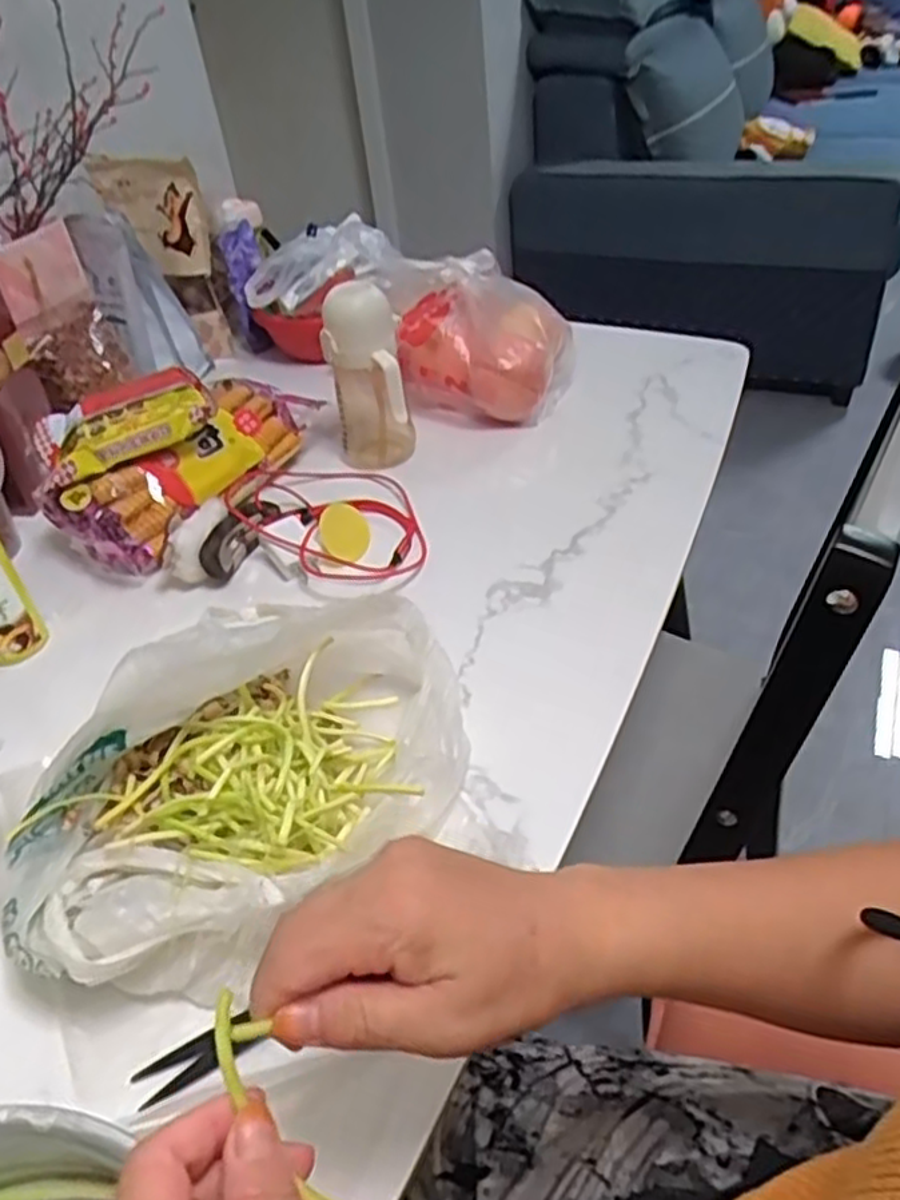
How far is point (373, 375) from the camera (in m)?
0.758
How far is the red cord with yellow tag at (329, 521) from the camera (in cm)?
75.2
